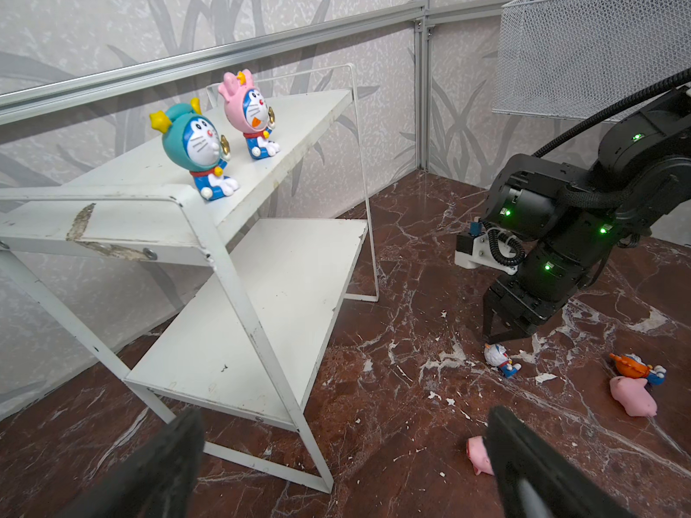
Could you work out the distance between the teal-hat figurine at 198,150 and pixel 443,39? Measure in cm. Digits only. 82.8
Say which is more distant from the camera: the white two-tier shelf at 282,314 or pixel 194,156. white two-tier shelf at 282,314
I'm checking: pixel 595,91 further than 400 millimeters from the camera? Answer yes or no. Yes
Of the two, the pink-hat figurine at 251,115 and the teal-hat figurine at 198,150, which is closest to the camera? teal-hat figurine
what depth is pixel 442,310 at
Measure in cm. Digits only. 50.8
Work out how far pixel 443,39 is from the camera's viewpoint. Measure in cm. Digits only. 74.5
